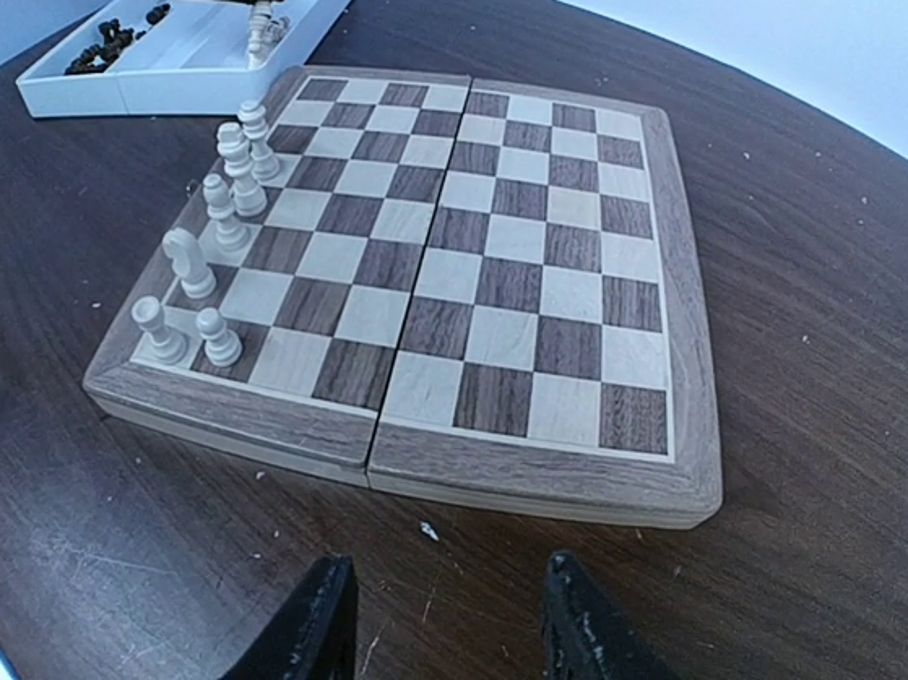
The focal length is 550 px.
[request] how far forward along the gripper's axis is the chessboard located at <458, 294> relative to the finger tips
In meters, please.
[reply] 0.169 meters.
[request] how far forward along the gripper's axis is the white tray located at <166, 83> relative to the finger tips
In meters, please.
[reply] 0.343 meters.
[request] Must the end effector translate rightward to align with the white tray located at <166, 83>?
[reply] No.
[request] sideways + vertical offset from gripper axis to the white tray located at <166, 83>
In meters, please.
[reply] Left 0.213 meters, then up 0.081 meters.
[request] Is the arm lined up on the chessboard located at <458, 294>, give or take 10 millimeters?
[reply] No.
